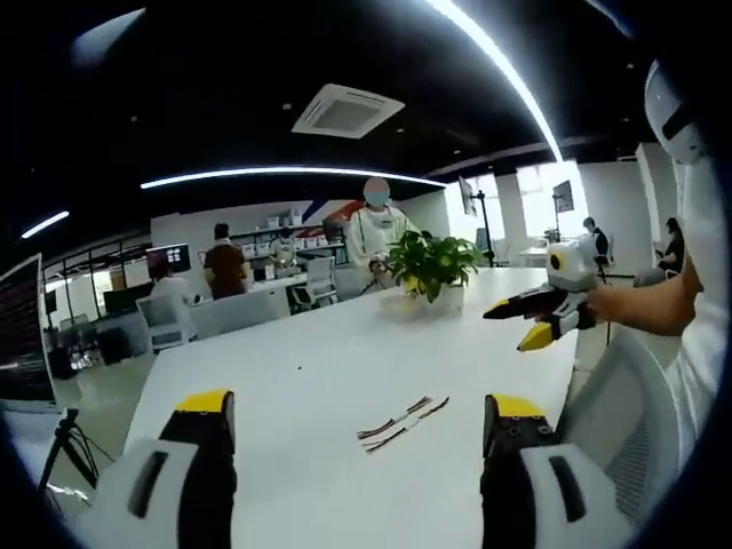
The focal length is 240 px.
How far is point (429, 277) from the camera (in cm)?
84.2
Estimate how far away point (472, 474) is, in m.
0.216
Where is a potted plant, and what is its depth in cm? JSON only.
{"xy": [432, 268], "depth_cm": 84.6}
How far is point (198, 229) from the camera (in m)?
4.496
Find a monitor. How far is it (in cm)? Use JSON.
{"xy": [176, 254], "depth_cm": 247.0}
